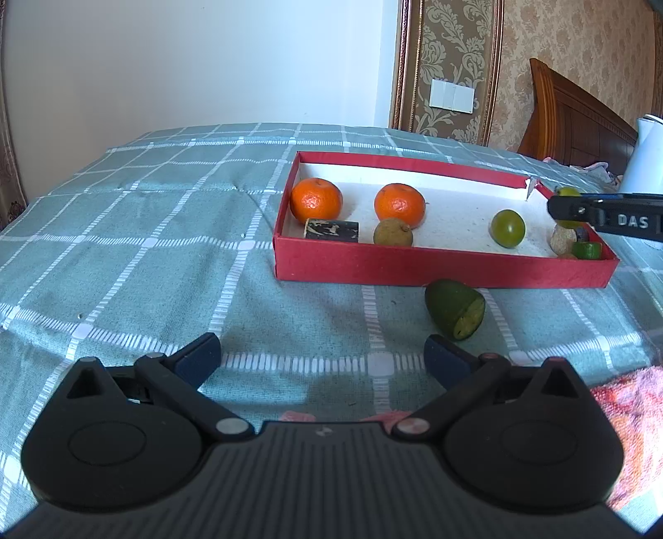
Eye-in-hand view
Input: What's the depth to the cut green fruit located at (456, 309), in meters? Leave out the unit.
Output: 0.157
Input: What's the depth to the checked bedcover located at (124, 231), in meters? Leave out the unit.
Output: 0.246
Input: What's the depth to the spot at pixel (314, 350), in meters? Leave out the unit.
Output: 0.158
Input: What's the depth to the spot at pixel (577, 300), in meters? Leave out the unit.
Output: 0.197
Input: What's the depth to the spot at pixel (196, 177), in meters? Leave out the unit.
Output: 0.353
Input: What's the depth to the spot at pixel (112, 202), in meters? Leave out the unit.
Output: 0.294
